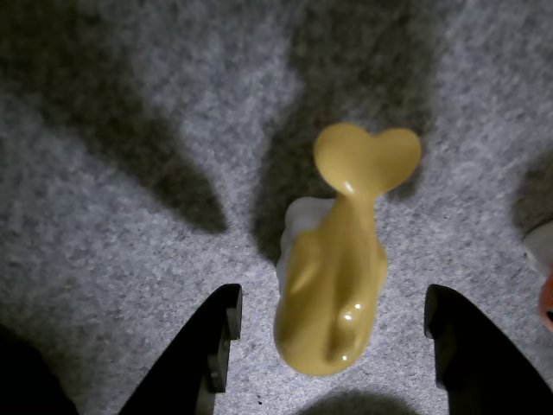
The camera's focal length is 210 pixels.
Let me know the depth of point (177, 74).
Answer: 8.7cm.
distance camera point (393, 59)
Answer: 8.5cm.
Point (307, 159) is how far from the camera?
Answer: 10.0cm.
